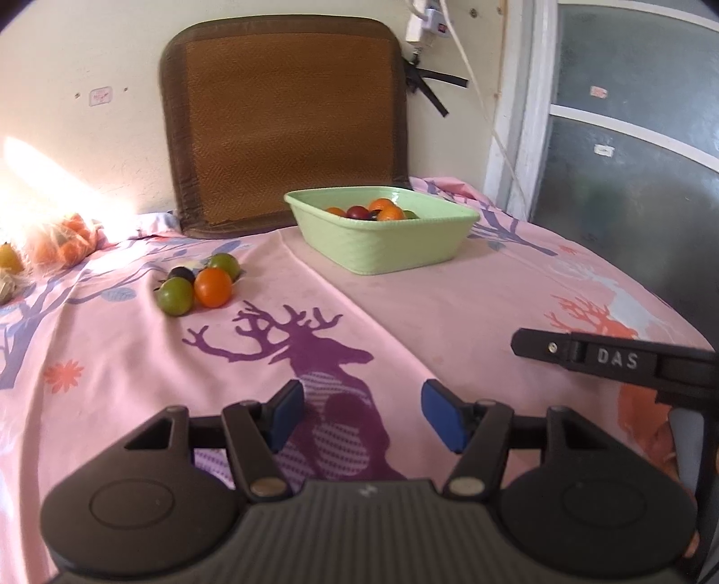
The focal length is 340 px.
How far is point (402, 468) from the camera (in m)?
0.14
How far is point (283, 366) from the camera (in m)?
0.19
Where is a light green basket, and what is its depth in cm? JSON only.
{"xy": [365, 248], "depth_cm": 27.9}
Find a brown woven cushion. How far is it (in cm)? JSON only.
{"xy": [275, 106], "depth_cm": 40.6}
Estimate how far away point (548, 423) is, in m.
0.08
